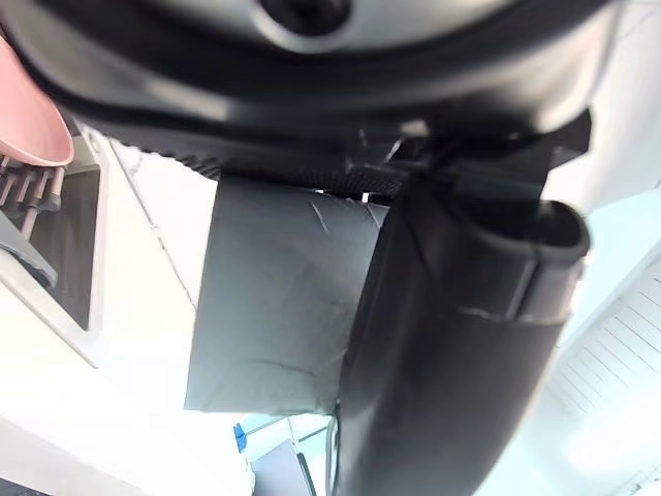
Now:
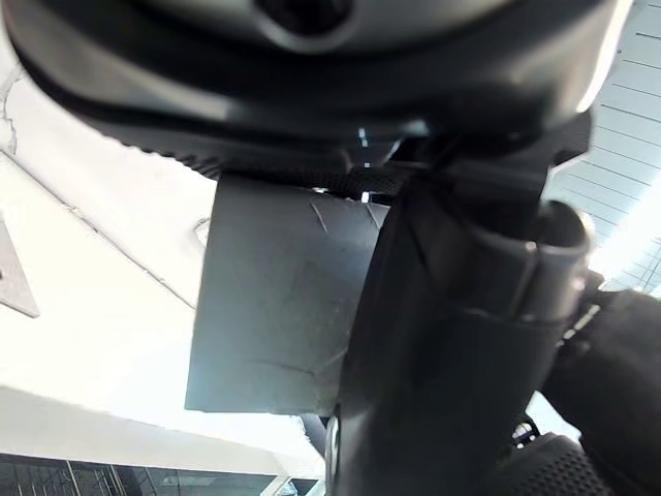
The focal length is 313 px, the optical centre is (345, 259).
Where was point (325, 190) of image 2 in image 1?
moved
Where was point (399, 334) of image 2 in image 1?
on the gripper
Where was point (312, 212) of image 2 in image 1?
moved
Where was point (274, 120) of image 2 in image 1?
on the gripper
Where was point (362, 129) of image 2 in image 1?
on the gripper
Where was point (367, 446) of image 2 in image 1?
on the gripper
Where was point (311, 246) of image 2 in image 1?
moved
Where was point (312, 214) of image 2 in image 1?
moved
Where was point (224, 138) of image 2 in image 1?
on the gripper
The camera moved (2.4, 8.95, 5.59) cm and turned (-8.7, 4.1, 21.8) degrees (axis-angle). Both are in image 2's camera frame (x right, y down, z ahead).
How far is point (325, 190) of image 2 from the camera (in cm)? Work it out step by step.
In image 1: it moved, so can't triangulate
Depth by eye ≈ 8.1 cm
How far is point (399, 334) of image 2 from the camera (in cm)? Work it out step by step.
In image 1: it moves with the camera, so can't triangulate
Depth by eye ≈ 5.6 cm
